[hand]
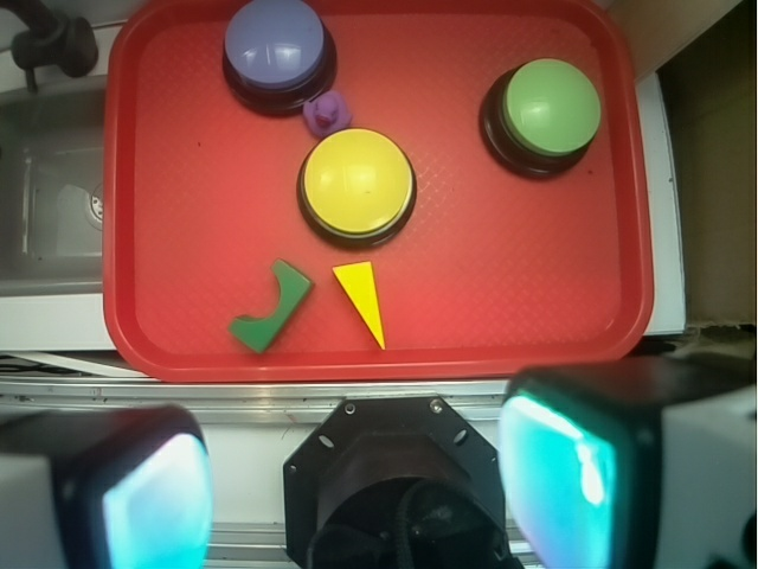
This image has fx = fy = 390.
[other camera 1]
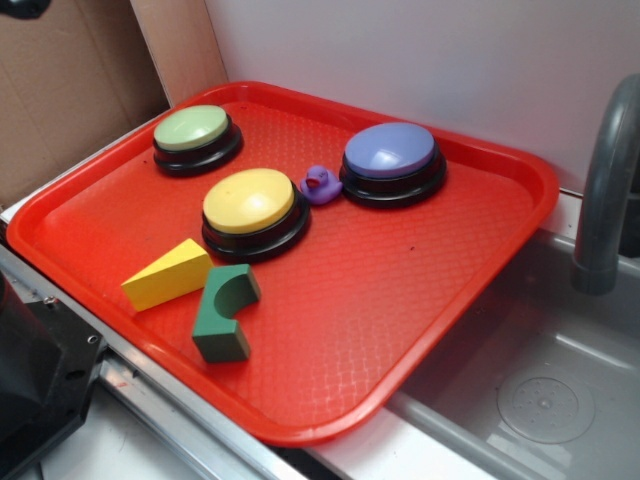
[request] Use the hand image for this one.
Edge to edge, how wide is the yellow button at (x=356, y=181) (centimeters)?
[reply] 7.9cm
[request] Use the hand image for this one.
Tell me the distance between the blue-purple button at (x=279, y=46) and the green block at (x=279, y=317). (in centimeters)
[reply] 18.6cm
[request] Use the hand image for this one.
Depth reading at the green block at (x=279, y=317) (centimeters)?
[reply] 26.3cm
